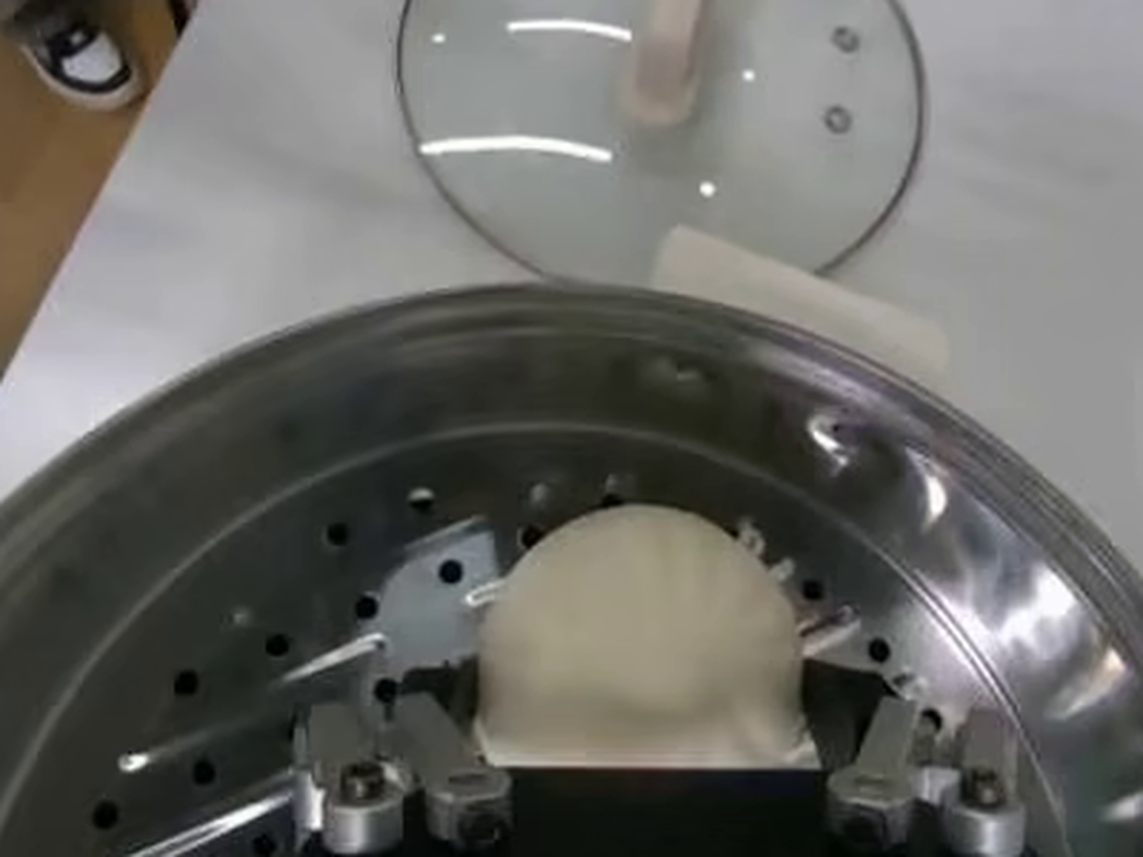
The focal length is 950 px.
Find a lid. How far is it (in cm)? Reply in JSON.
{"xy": [658, 75], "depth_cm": 44.1}
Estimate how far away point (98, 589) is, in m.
0.241
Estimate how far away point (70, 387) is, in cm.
42.1
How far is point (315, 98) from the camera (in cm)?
47.8
